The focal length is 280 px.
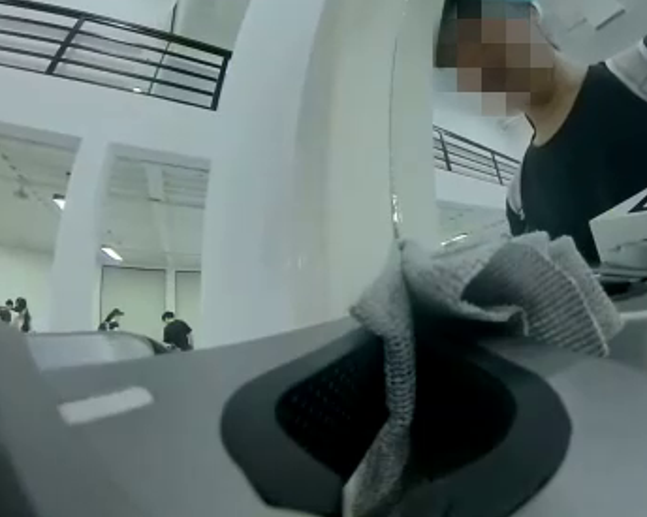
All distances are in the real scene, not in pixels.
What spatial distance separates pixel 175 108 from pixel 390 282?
106.92 inches

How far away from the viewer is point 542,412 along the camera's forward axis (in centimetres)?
4.8

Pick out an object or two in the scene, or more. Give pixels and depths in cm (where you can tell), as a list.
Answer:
- mirror [363, 74]
- cloth [553, 290]: 7.8 cm

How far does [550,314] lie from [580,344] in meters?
0.016

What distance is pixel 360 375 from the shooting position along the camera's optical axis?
9.1 cm

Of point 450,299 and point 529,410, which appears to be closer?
point 529,410

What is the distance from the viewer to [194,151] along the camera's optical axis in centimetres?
221.7

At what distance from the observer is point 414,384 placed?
0.326ft

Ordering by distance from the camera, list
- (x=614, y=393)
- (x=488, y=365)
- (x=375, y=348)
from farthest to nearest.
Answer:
(x=375, y=348)
(x=488, y=365)
(x=614, y=393)

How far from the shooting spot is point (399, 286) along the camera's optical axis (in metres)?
0.096

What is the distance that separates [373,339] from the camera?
94 mm

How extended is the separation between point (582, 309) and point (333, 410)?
86 millimetres

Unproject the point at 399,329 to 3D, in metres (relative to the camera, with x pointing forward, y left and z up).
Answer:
(0.093, -0.024, -0.024)

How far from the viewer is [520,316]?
84 mm

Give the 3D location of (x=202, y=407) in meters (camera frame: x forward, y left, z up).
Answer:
(0.064, 0.027, -0.033)

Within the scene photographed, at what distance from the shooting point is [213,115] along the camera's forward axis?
2309 millimetres

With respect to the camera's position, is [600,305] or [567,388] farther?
[600,305]
